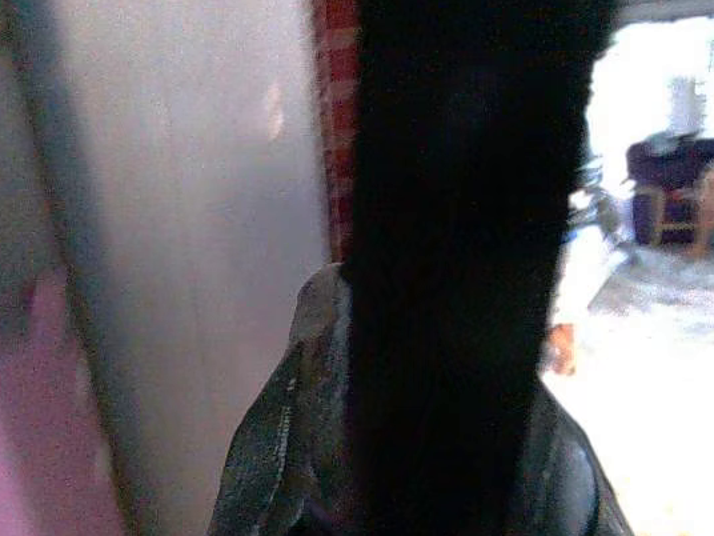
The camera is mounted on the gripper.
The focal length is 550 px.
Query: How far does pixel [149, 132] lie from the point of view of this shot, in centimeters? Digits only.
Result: 63.9
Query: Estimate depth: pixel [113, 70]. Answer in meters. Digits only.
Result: 0.625
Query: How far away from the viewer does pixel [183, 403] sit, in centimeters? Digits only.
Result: 74.5
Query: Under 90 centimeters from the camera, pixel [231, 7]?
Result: yes
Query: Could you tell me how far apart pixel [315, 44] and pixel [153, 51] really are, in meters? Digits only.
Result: 0.188
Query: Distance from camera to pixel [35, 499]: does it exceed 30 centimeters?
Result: yes
